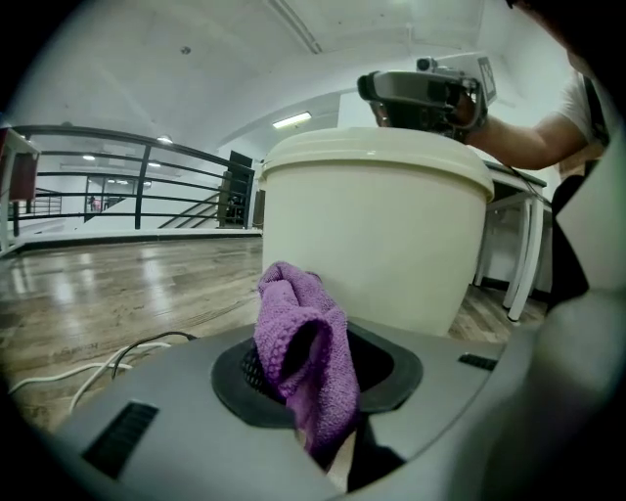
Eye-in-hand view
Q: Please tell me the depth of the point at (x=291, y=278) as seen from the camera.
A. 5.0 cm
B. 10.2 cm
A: B
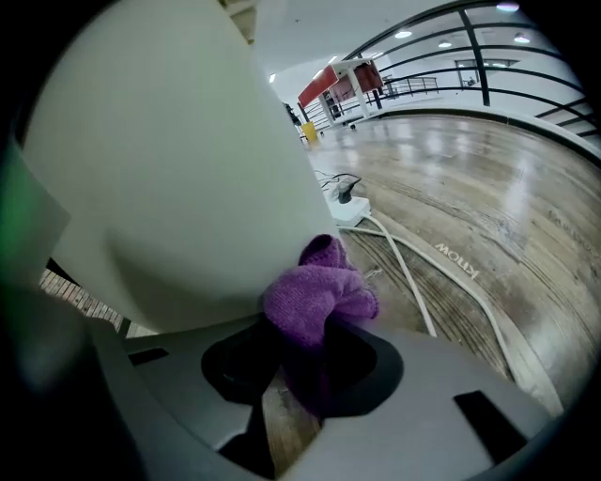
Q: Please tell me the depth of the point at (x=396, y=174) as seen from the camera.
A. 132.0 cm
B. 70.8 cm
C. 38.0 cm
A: C
